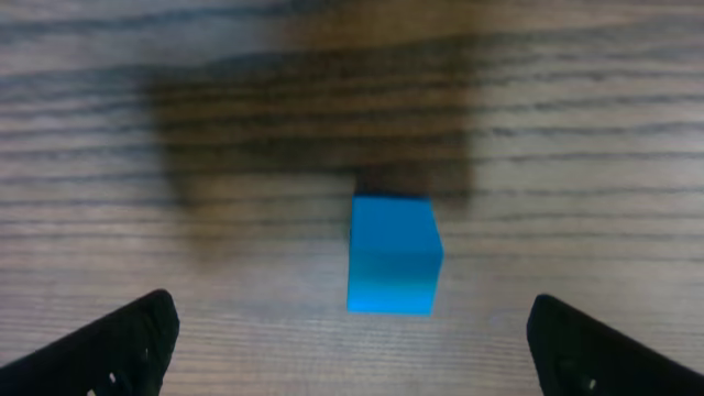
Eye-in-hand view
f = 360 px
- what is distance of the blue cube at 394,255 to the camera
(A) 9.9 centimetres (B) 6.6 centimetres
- A
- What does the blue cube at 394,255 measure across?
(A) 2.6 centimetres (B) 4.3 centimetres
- A
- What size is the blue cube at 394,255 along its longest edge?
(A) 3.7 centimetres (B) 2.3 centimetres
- A
